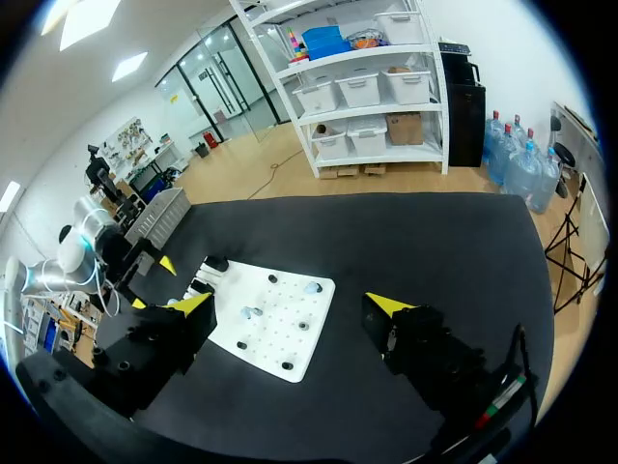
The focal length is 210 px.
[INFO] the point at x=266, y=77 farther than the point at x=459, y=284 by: 255.1 cm
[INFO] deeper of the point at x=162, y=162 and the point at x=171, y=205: the point at x=162, y=162
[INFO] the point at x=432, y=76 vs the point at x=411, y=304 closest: the point at x=411, y=304
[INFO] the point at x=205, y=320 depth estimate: 9.0 cm
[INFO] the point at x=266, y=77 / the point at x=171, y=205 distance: 324.8 cm
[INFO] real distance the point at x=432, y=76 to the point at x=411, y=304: 158.7 cm
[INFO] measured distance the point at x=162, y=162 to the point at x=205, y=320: 478.9 cm
